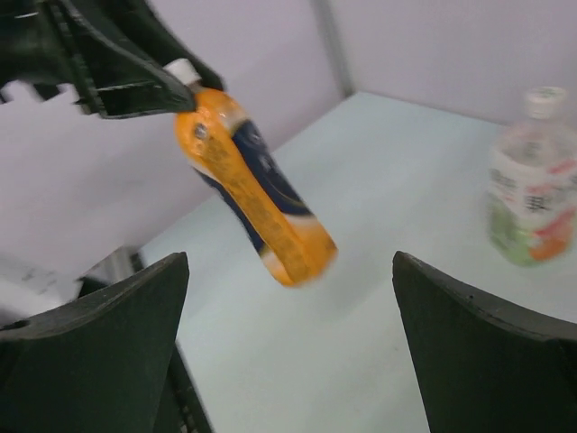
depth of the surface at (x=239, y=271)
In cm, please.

65.2 cm

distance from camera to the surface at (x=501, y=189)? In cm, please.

40.5 cm

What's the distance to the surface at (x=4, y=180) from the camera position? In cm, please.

68.7 cm

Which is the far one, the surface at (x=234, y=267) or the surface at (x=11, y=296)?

The surface at (x=234, y=267)

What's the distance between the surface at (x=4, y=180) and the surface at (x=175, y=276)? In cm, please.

76.9 cm

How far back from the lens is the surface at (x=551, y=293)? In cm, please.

42.0 cm

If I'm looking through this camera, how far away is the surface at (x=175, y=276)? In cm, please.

13.2 cm

